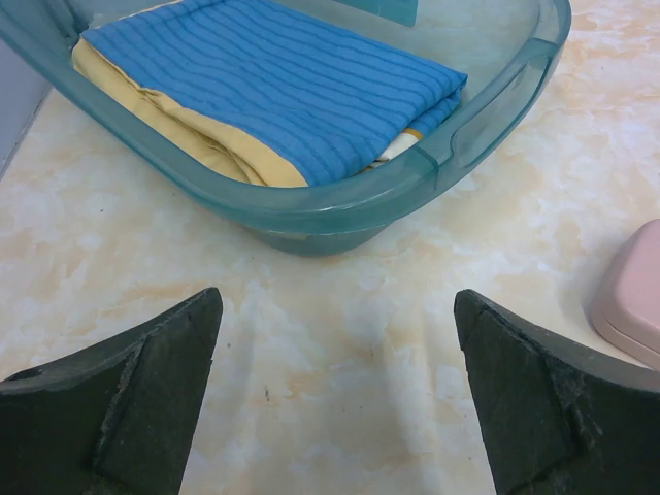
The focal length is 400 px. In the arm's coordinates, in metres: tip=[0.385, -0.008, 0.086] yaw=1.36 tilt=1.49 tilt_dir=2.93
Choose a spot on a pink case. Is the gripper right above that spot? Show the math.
Pink case: pixel (624, 311)
Spot straight below the gripper: (349, 363)
Gap right in the picture ≈ 0.127 m
Gap up in the picture ≈ 0.011 m
Picture right, in the arm's axes = (cos(yaw), sin(yaw)) = (cos(1.36), sin(1.36)) = (0.209, 0.978)
Picture up, in the arm's axes = (-sin(yaw), cos(yaw)) = (-0.978, 0.209)
Move = gap right × picture right + gap up × picture up = 0.127 × (0.209, 0.978) + 0.011 × (-0.978, 0.209) = (0.016, 0.127) m
New position = tip + move = (0.385, -0.008) + (0.016, 0.127) = (0.401, 0.119) m
Length of the move = √(0.016² + 0.127²) = 0.128 m
Lined up (within 0.02 m)? 0.128 ≥ 0.02, so no
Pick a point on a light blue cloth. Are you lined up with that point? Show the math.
Light blue cloth: pixel (324, 93)
Spot straight below the gripper: (349, 363)
Gap right in the picture ≈ -0.013 m
Gap up in the picture ≈ 0.174 m
Picture right, in the arm's axes = (cos(yaw), sin(yaw)) = (cos(1.36), sin(1.36)) = (0.209, 0.978)
Picture up, in the arm's axes = (-sin(yaw), cos(yaw)) = (-0.978, 0.209)
Move = gap right × picture right + gap up × picture up = -0.013 × (0.209, 0.978) + 0.174 × (-0.978, 0.209) = (-0.173, 0.024) m
New position = tip + move = (0.385, -0.008) + (-0.173, 0.024) = (0.212, 0.016) m
Length of the move = √((-0.173)² + 0.024²) = 0.175 m
Lined up (within 0.02 m)? 0.175 ≥ 0.02, so no
